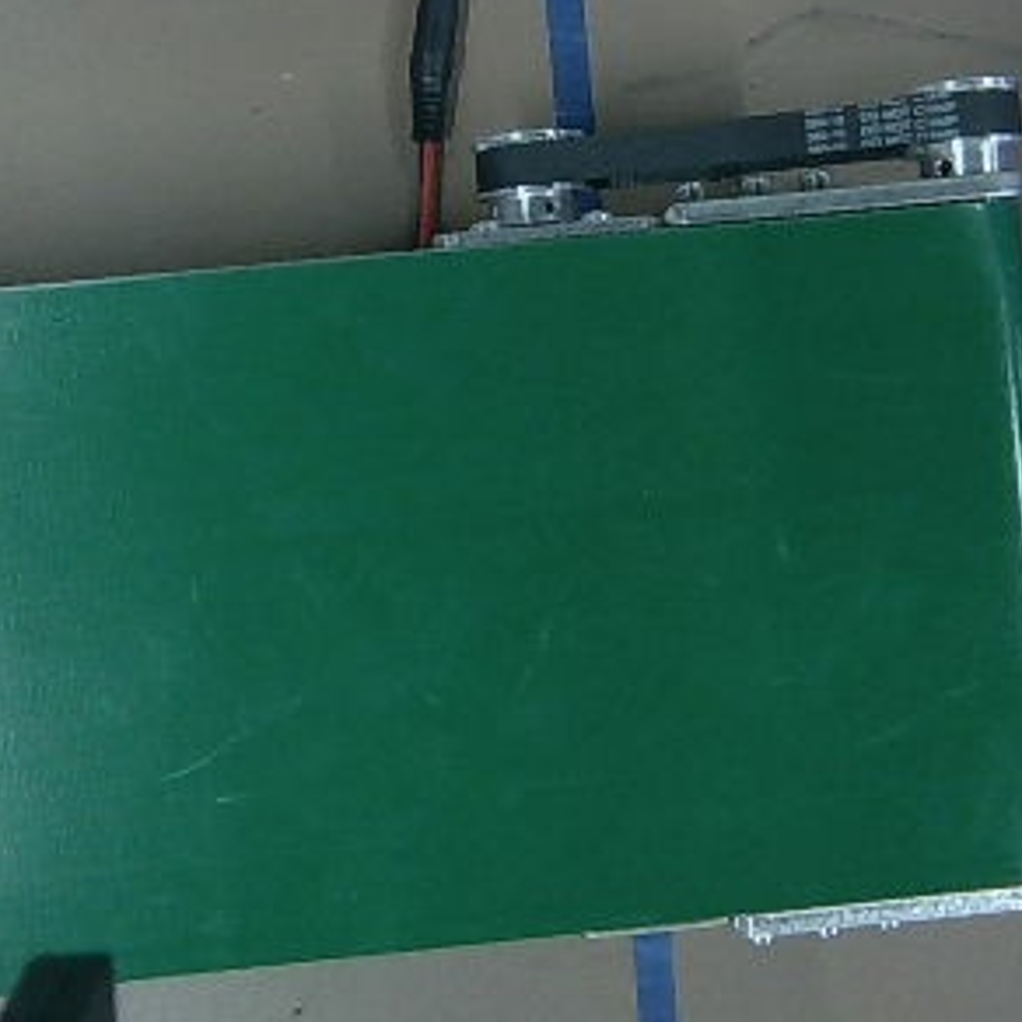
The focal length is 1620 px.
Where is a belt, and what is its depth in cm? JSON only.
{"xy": [187, 659], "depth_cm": 34.8}
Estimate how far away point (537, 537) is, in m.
0.35
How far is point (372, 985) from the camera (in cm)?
41.5
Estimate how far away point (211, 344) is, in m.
0.35
